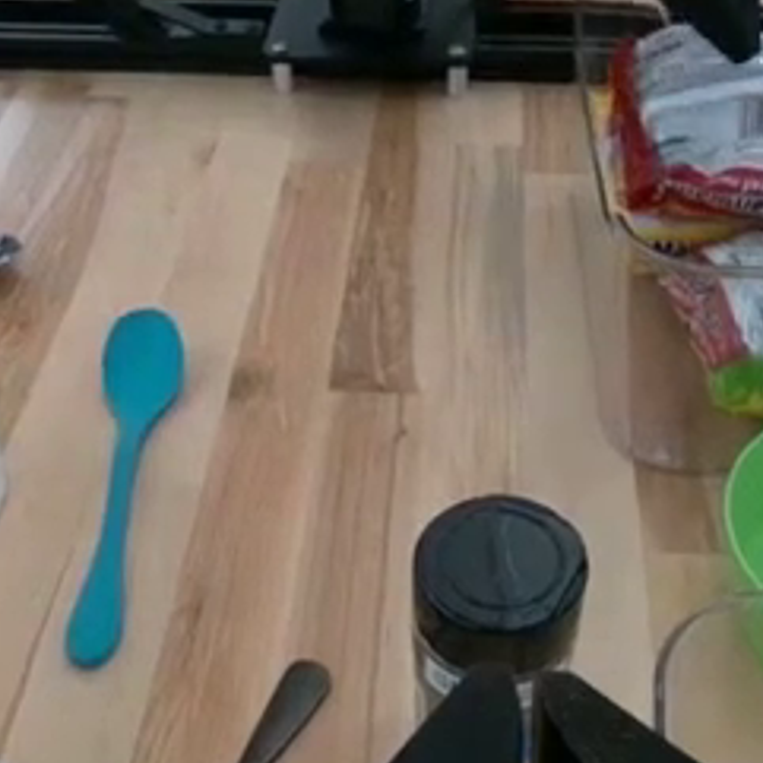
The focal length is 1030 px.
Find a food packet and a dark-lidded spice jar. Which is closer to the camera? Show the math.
Food packet: at (758, 137), depth ~ 44.2 cm
Dark-lidded spice jar: at (498, 565), depth ~ 25.8 cm
Depths: 25.8 < 44.2
Closer: dark-lidded spice jar
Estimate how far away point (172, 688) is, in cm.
35.8
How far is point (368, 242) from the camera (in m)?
0.53
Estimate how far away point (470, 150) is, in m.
0.59
